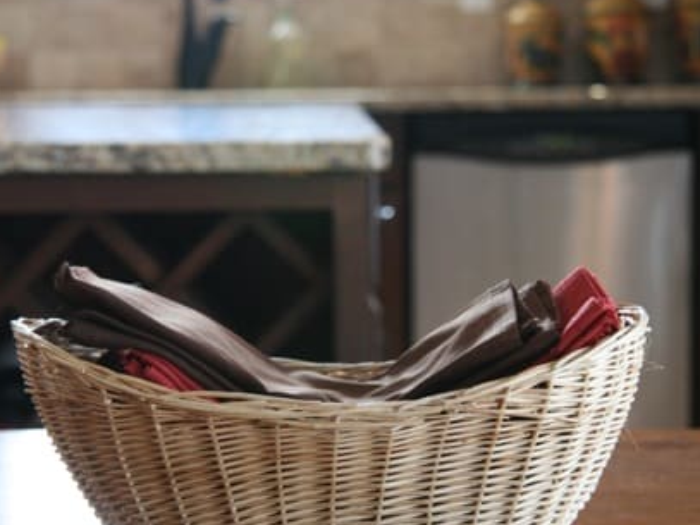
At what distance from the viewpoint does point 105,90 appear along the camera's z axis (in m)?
4.73

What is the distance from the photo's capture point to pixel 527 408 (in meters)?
0.77

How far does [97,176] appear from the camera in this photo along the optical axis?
2.23 m

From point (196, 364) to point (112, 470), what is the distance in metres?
0.07

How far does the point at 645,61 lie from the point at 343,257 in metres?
2.58

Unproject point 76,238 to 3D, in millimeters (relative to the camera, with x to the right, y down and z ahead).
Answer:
(-383, -34, 2350)

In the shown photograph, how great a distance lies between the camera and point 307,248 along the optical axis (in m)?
2.55

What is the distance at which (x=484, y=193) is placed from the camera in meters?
4.03

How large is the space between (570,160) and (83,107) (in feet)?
3.88

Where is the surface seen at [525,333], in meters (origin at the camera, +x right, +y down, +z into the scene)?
(0.08, 0.03, 0.81)

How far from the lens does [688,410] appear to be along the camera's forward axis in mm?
4096

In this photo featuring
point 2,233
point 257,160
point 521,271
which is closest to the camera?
point 257,160

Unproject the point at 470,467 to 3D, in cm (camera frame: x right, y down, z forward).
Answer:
(5, 9, 77)

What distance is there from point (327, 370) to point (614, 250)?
310 centimetres

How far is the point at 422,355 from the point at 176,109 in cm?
270

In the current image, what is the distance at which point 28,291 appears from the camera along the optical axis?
89.7 inches

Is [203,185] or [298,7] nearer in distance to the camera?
[203,185]

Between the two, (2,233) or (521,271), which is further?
(521,271)

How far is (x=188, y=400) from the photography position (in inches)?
29.7

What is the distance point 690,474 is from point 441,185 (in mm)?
3017

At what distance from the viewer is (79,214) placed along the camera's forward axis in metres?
2.27

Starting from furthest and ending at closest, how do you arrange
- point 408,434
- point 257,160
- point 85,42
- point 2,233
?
point 85,42 → point 2,233 → point 257,160 → point 408,434
